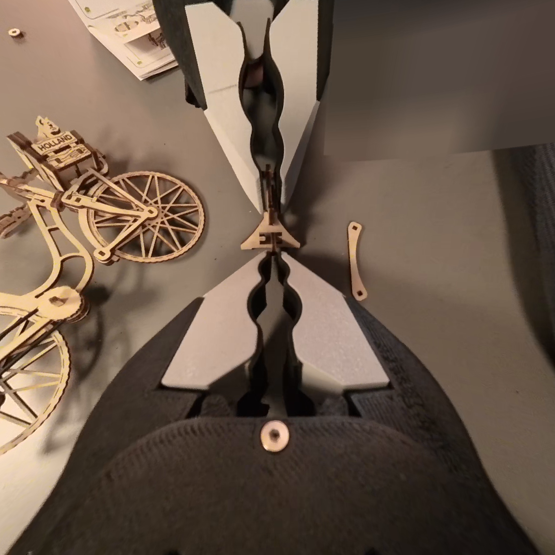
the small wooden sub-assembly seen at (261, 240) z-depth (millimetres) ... 154
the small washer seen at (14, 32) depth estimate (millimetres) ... 205
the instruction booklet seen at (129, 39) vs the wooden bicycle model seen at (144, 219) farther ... instruction booklet
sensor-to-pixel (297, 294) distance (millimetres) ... 99
